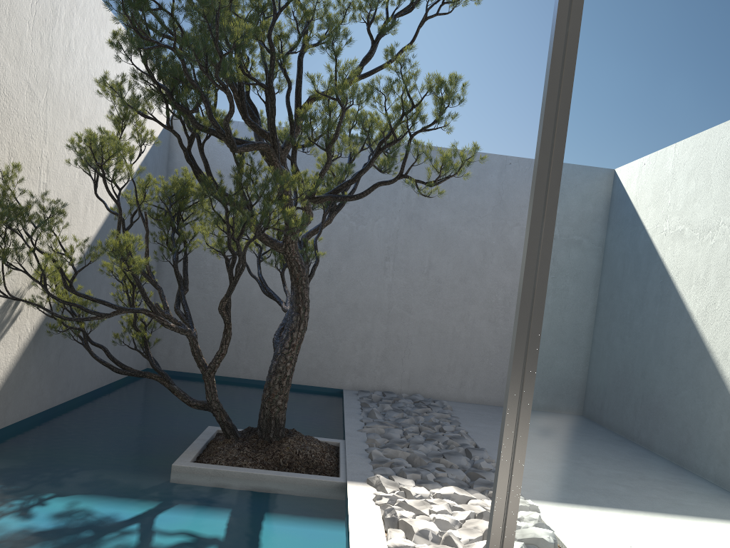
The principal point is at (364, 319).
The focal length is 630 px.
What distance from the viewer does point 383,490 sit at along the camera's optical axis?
11.5 ft

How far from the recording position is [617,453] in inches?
42.6

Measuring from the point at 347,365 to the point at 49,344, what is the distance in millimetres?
3251

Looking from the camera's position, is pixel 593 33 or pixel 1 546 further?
pixel 1 546

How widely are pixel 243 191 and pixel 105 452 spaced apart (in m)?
1.79

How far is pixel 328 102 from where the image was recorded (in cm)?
313

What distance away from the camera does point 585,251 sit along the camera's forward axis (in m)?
1.06

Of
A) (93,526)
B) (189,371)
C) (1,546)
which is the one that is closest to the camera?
(1,546)

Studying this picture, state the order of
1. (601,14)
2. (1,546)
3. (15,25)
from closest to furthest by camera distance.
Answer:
(601,14), (1,546), (15,25)

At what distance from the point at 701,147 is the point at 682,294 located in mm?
249

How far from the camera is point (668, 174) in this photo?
106 cm

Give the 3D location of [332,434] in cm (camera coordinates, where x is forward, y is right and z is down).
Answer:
(498, -26, 90)

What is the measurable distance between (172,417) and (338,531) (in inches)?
93.8

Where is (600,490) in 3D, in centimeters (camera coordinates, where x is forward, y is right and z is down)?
(109, 41, 29)

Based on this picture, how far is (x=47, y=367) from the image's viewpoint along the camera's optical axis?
174 inches

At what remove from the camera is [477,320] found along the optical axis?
22.9ft

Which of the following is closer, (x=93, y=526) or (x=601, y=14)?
(x=601, y=14)

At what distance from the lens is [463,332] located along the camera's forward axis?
6983 mm

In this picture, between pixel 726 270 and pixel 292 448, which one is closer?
pixel 726 270

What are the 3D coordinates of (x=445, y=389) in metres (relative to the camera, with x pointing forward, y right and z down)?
(7.00, 0.89, 0.77)

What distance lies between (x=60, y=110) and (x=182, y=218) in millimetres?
1028

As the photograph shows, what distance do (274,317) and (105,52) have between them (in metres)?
3.06

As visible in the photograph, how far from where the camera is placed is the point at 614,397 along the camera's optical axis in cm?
108
